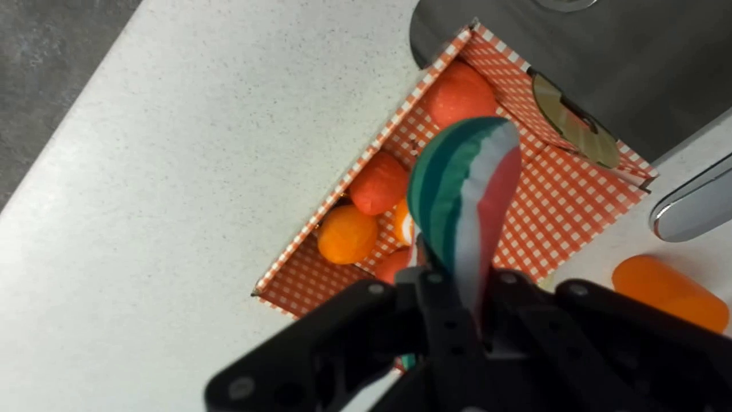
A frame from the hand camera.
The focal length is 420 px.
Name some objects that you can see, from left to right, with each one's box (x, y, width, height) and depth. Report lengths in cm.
1. red checkered box: [253, 23, 404, 295]; 34.6 cm
2. orange fruit: [317, 205, 62, 59]; 37.2 cm
3. orange fruit: [349, 152, 59, 64]; 34.9 cm
4. orange fruit: [375, 249, 34, 35]; 40.3 cm
5. orange fruit: [393, 197, 21, 48]; 37.0 cm
6. gray sink: [410, 0, 322, 161]; 36.0 cm
7. orange fruit: [423, 61, 75, 68]; 30.6 cm
8. orange plastic cup: [612, 255, 117, 78]; 41.8 cm

